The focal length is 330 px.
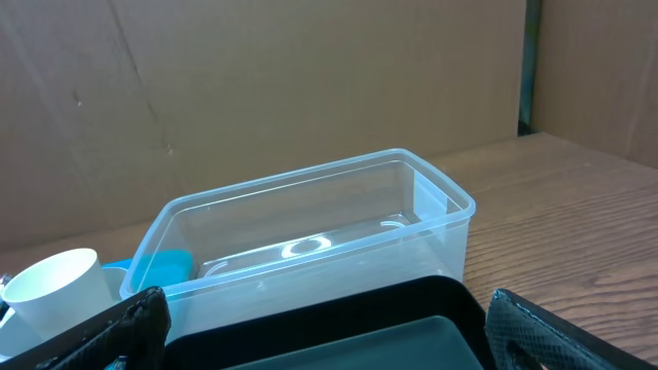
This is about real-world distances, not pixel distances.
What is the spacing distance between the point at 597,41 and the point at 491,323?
0.626 m

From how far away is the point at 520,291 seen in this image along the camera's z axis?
1.057 feet

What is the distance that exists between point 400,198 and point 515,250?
0.152 m

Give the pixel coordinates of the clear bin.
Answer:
[307, 236]

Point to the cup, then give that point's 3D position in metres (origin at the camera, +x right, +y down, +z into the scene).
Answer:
(57,288), at (-0.240, 0.094, 0.295)

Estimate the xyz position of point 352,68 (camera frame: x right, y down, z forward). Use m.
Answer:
(0.044, -0.195, 0.564)

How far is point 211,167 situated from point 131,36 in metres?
0.232

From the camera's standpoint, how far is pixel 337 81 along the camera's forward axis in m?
0.569

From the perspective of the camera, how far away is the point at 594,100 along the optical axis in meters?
0.546

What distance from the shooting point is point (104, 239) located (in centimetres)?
57.6

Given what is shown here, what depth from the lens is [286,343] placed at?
29.7cm

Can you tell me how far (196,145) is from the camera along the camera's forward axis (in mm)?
575

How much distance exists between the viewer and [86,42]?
0.485 meters

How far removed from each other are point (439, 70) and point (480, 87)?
94 mm

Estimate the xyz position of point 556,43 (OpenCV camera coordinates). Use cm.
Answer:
(40.9, -24.8, 58.5)

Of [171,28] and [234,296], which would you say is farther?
[171,28]

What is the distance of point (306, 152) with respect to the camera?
2.014 feet

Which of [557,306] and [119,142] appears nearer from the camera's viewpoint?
[557,306]

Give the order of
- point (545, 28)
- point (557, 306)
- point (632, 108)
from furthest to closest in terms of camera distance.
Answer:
point (545, 28), point (632, 108), point (557, 306)

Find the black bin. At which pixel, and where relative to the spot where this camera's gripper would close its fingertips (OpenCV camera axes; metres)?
[359, 329], offset (0.031, 0.098, 0.208)
